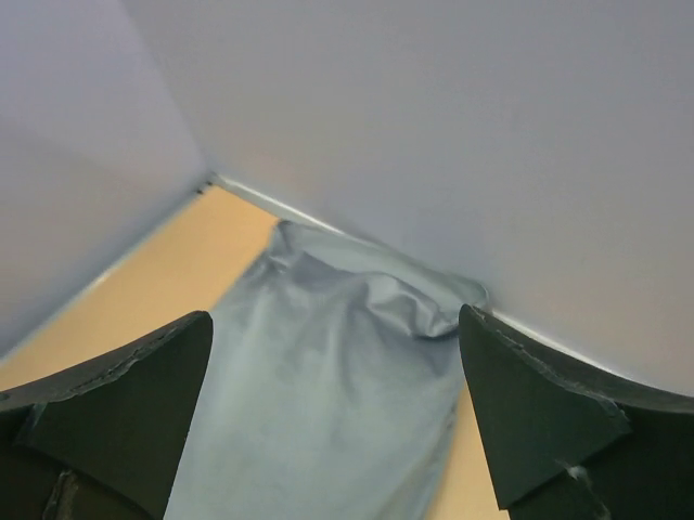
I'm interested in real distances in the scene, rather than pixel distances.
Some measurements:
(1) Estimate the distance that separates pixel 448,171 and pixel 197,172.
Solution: 24.9 inches.
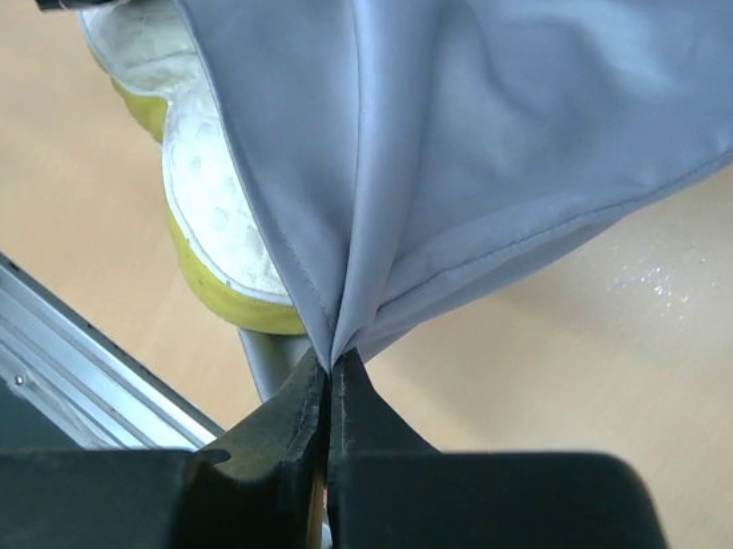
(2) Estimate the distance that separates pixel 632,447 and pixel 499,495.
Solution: 13.7 inches.
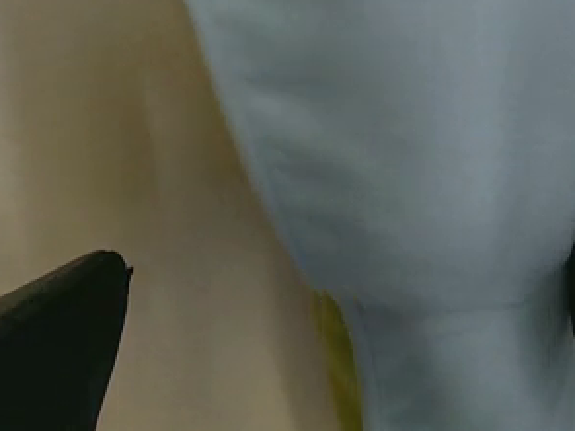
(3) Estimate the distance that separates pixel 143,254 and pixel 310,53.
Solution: 2.7 inches.
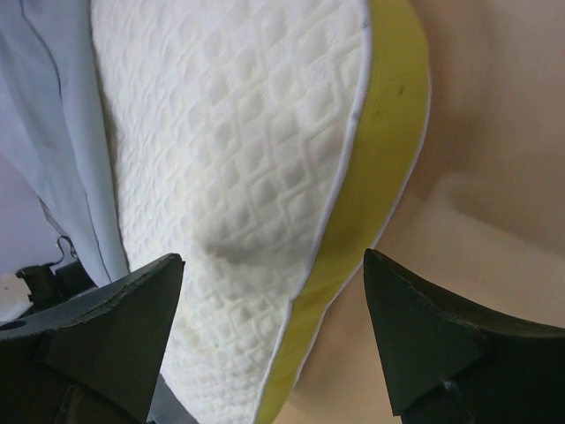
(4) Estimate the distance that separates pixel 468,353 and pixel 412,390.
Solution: 1.4 inches.
